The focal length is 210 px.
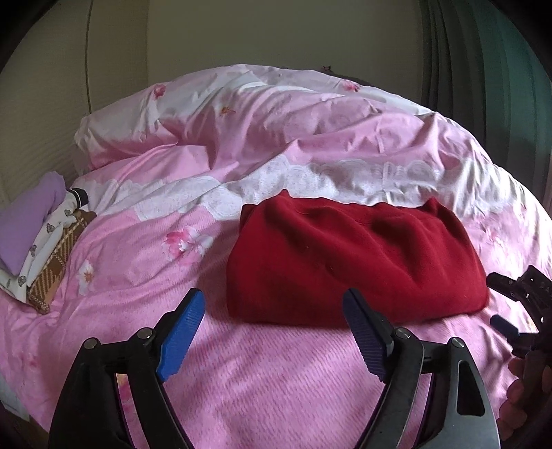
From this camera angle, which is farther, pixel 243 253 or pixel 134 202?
pixel 134 202

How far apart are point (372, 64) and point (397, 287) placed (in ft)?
7.845

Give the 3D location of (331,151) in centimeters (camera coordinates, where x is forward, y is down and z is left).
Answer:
(38.4, -16.3, -11.5)

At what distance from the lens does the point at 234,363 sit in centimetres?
15.5

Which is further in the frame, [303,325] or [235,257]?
[235,257]

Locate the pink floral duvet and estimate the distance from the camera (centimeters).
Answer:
(221, 373), 14.6 centimeters

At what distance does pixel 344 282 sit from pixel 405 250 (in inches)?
3.70

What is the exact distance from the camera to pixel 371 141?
375 mm

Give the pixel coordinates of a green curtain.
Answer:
[500, 69]

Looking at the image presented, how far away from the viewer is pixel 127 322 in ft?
0.565

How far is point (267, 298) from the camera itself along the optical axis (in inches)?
7.23

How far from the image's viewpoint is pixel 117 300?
0.191m

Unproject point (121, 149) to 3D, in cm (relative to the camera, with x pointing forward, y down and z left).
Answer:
(46.4, -24.6, 43.8)

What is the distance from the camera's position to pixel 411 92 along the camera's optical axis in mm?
1582

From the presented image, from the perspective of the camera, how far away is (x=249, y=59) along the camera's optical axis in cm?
153.0

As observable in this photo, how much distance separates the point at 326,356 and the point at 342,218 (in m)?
0.154

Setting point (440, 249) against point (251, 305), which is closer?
point (251, 305)

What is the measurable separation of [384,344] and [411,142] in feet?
1.519

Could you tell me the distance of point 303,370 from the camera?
14.6cm

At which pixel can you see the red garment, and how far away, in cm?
[352, 261], 20.3 cm
